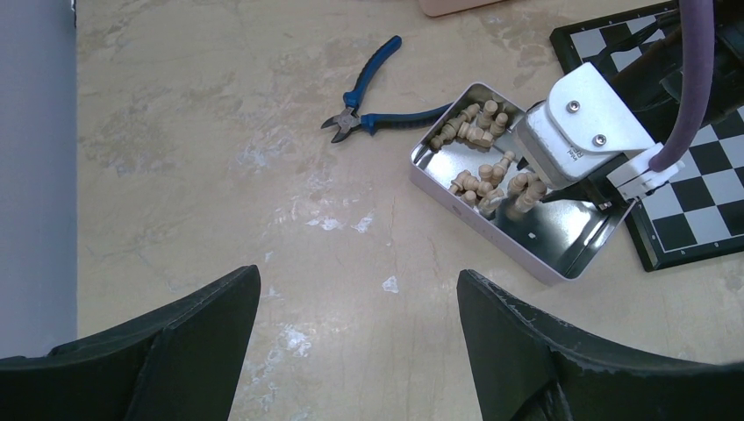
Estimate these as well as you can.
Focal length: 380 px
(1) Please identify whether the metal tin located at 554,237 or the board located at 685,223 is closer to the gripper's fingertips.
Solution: The metal tin
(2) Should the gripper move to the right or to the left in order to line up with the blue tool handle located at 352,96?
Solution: Left
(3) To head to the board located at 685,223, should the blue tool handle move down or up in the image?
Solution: Down
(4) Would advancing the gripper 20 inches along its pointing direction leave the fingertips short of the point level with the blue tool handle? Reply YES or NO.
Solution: NO
